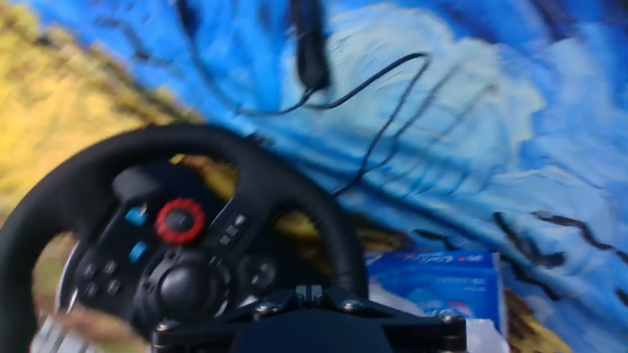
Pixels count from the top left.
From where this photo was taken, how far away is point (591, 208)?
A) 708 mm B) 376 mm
B
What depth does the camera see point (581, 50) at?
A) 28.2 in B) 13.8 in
B
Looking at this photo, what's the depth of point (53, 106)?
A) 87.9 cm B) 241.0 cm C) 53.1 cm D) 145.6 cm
C
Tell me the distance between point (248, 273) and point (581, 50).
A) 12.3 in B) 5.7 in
A
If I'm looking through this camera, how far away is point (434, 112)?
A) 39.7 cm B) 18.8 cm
A
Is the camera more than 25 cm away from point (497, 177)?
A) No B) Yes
B
